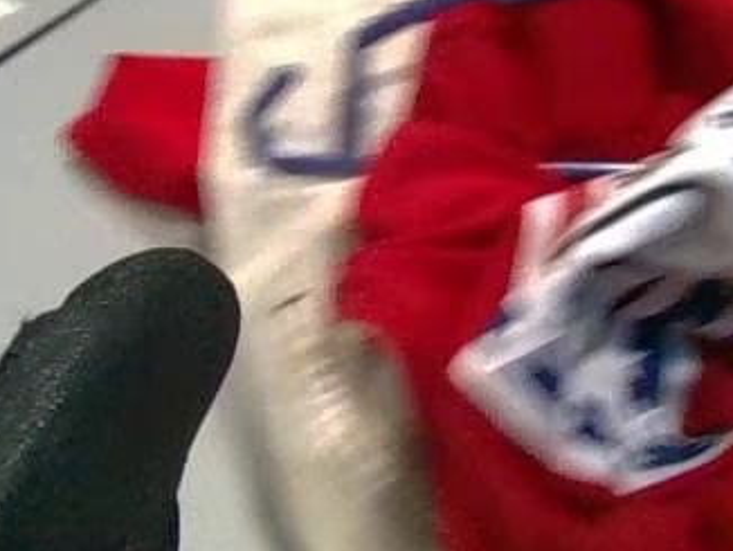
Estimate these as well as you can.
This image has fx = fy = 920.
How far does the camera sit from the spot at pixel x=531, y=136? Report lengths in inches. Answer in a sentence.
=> Looking through the camera, the spot at pixel x=531, y=136 is about 10.7 inches away.
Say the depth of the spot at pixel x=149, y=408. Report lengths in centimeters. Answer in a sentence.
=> From the viewpoint of this photo, the spot at pixel x=149, y=408 is 8.1 centimeters away.
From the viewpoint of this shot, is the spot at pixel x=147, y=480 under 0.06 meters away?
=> nope
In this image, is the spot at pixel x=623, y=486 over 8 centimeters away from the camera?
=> yep
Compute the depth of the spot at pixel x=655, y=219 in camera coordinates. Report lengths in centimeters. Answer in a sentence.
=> Measured from the camera, the spot at pixel x=655, y=219 is 19.2 centimeters away.
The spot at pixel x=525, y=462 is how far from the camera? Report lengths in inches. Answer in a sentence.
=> The distance between the lens and the spot at pixel x=525, y=462 is 7.4 inches.
